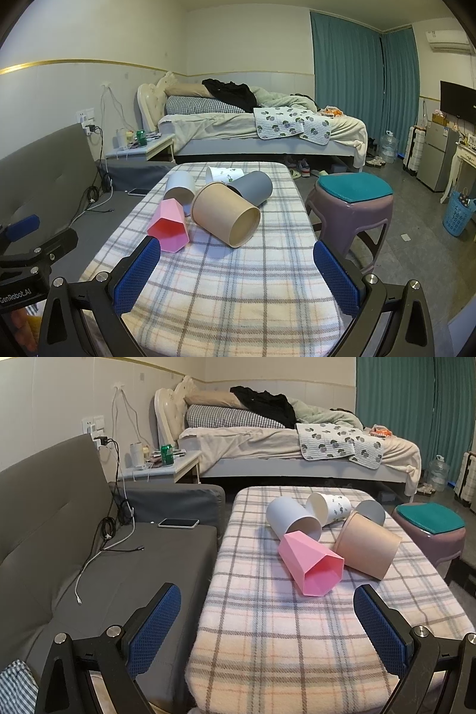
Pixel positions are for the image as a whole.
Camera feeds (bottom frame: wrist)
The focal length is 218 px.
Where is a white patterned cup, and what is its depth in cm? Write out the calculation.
Position in the image: (329, 503)
Opposite edges: (324, 493), (334, 522)
Apparent span = sqrt((334 - 324)^2 + (522 - 493)^2) = 31 px
True span ≈ 6.1 cm
Depth = focal length * true span / apparent span = 218 * 6.1 / 31 = 42.9 cm
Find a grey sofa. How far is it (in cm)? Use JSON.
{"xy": [80, 547], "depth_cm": 56.5}
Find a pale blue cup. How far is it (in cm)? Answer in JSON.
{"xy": [292, 518], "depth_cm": 34.9}
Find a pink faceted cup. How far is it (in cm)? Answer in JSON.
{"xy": [309, 565], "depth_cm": 25.9}
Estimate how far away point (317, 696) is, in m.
0.161
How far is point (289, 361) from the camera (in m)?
2.313
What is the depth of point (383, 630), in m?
0.073
